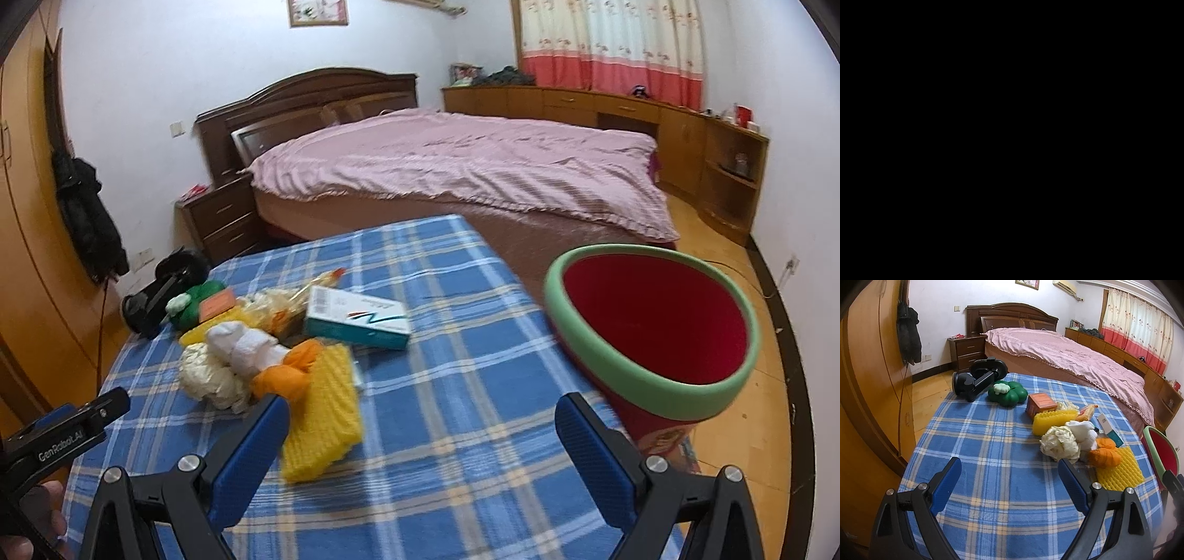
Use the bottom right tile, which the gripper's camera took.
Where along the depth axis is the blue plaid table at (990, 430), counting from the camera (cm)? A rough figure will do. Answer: about 25cm
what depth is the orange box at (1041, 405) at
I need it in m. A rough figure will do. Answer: about 0.24m
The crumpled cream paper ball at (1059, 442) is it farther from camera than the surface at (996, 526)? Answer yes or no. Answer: yes
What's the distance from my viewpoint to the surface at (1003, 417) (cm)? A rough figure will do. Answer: about 28cm
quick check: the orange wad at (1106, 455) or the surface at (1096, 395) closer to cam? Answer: the orange wad at (1106, 455)
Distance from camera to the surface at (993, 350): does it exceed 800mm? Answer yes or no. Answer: yes
